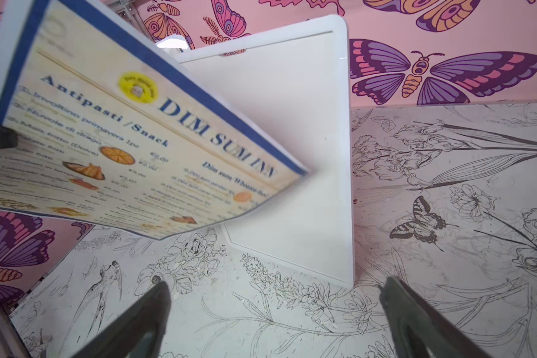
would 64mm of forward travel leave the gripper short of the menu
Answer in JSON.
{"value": true}
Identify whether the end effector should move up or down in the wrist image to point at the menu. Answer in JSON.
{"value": "up"}
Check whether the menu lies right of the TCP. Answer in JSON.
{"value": false}
